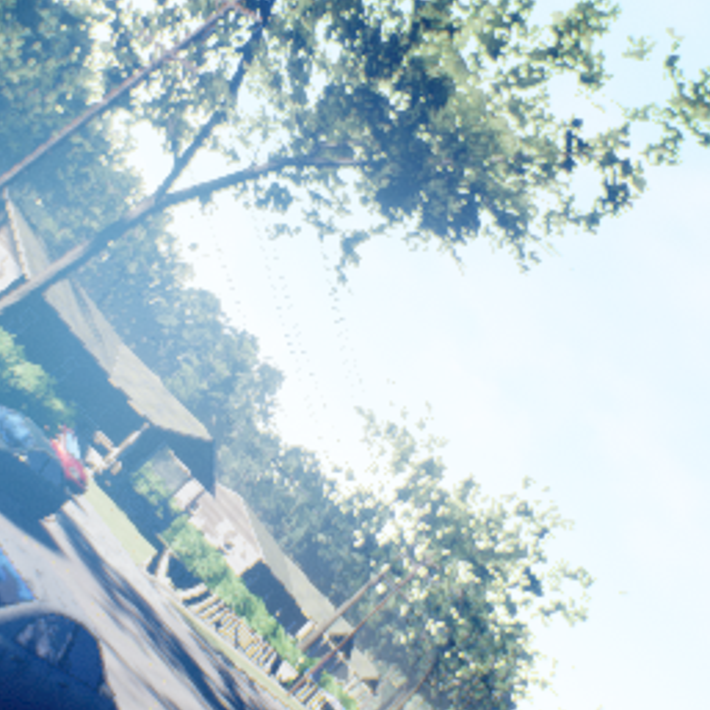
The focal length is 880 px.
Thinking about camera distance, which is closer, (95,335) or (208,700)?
(208,700)

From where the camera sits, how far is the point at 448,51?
22618 millimetres

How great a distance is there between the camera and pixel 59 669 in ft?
31.2

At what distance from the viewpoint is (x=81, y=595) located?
20.3 m

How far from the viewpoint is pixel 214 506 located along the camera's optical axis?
76.2 metres

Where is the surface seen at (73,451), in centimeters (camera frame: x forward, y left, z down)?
(3294, 1087, 371)

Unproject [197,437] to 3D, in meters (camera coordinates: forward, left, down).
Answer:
(51.70, 9.48, 4.90)

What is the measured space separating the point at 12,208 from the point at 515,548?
42402mm

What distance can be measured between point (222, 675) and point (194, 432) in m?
21.0

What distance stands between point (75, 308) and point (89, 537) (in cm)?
2282

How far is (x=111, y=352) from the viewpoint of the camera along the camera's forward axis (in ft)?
173

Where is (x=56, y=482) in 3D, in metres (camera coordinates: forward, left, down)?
(21.36, 7.46, 3.16)

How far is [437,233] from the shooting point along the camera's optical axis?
33080mm

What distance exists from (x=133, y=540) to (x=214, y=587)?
19.6 meters

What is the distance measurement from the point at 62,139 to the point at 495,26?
1314cm

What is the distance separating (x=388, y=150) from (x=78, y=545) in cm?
1437

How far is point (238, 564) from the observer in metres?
73.2

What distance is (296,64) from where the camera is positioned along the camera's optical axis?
29462 millimetres

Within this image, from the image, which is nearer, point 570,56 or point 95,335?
point 570,56

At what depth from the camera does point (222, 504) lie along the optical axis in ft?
250
